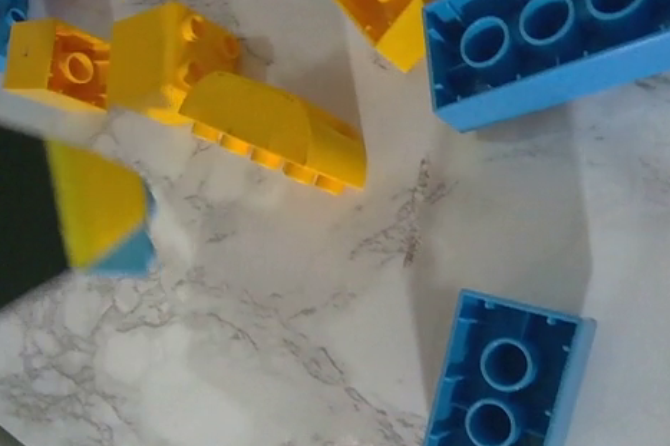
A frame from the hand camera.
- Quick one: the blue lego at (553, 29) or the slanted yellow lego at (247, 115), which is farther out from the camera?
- The slanted yellow lego.
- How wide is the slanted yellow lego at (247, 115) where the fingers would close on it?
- 2.4 cm.
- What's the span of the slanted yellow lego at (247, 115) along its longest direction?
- 6.6 cm.
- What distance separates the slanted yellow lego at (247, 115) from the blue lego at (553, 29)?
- 9.2 cm.
